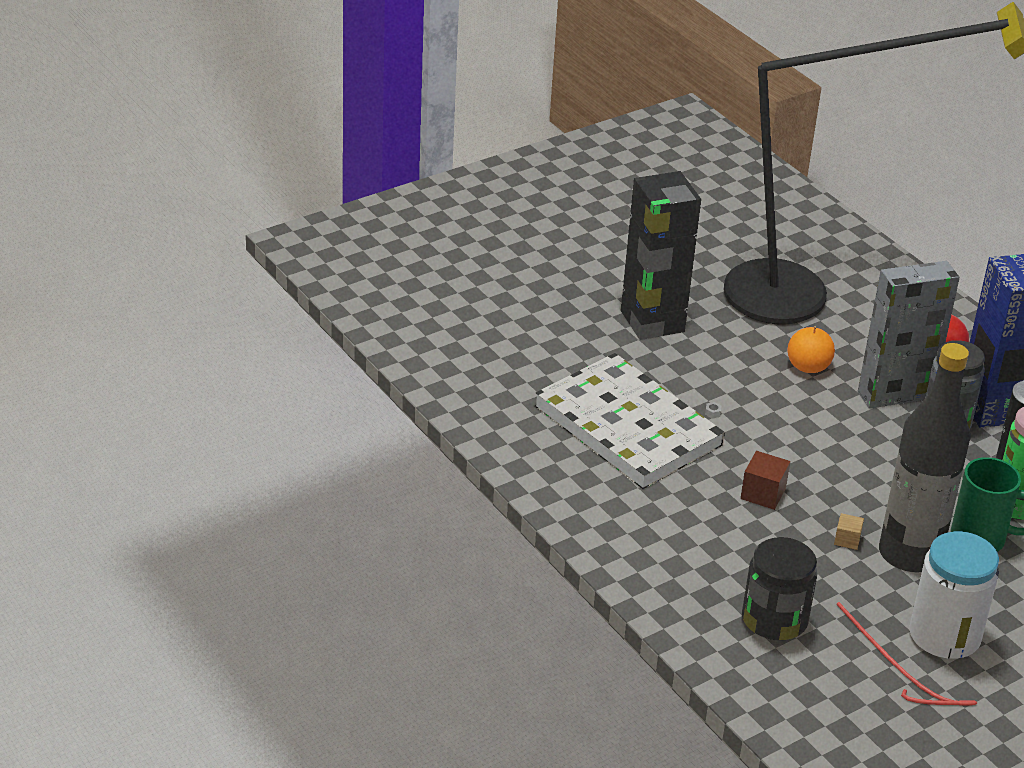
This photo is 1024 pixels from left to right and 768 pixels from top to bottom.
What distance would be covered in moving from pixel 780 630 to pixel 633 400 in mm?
431

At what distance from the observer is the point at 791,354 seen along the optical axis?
282.4cm

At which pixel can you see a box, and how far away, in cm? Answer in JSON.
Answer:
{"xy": [660, 254], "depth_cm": 280.1}

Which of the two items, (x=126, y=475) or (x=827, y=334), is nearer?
(x=827, y=334)

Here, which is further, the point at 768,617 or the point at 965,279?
the point at 965,279

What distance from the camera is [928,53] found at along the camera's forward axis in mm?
5211

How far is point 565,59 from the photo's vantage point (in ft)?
15.520

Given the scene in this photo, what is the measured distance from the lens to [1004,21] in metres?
2.693

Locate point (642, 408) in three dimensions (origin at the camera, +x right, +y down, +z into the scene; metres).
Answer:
(0.166, 0.031, 2.731)

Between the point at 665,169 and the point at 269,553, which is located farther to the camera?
the point at 269,553

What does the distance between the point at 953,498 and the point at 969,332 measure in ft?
1.626

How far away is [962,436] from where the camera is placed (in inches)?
96.02

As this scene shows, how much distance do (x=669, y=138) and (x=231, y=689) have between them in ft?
3.676

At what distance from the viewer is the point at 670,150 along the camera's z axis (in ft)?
10.702

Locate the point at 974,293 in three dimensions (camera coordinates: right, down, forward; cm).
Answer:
(95.2, -18.6, 442.7)

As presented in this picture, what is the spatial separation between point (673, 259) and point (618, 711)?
94.6cm

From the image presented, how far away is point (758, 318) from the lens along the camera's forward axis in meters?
2.921

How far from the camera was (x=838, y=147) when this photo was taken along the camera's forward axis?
15.911ft
